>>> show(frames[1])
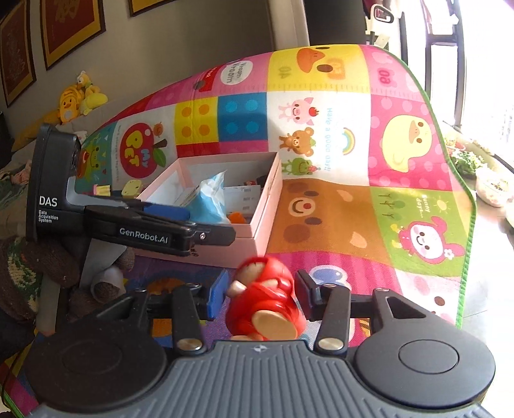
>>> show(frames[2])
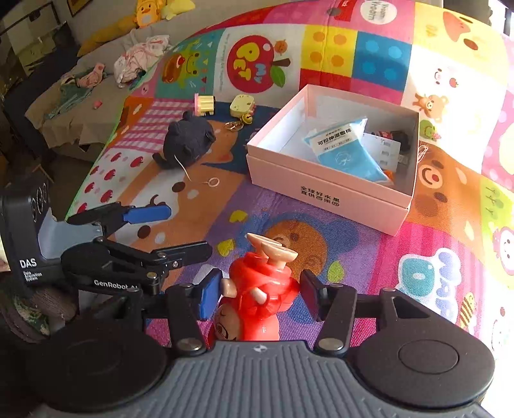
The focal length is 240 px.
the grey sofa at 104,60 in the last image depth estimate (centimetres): 125.8
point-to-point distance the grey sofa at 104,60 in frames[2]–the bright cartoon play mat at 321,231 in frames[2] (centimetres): 203.9
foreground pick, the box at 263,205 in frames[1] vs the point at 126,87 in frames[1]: box at 263,205 in frames[1]
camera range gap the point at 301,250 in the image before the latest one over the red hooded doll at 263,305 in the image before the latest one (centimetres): 18.8
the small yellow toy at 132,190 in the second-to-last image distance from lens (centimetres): 46.3
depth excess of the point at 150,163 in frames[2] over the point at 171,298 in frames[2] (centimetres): 32.4
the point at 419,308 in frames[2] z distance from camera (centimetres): 6.8
